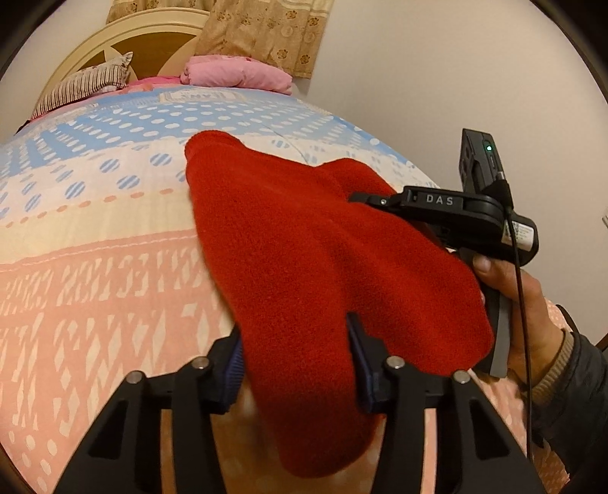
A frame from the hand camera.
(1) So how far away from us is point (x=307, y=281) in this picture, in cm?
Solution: Roughly 11.1 cm.
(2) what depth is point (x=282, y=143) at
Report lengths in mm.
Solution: Roughly 352 mm.
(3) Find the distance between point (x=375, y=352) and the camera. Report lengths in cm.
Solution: Roughly 8.4 cm.
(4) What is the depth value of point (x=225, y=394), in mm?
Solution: Roughly 68 mm.
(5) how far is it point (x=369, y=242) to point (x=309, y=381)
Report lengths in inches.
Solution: Roughly 4.0 in.
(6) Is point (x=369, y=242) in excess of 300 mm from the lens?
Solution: No.
